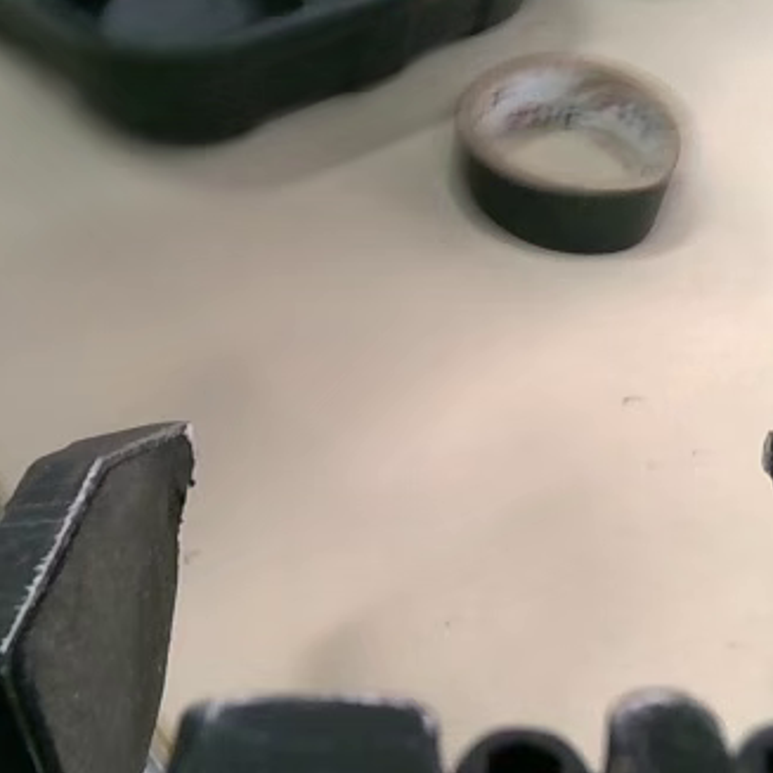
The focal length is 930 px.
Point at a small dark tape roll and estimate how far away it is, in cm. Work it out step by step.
Location: (587, 213)
Endpoints: (458, 117), (667, 187)
Size in the image = √((667 − 458)² + (187 − 117)²) = 220 px
Physical size ≈ 4.9 cm
Depth = focal length × physical size ÷ size in the image = 930 × 4.9 ÷ 220 = 20.7 cm
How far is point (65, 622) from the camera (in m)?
0.065
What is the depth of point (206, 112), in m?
0.205
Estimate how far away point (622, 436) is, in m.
0.175
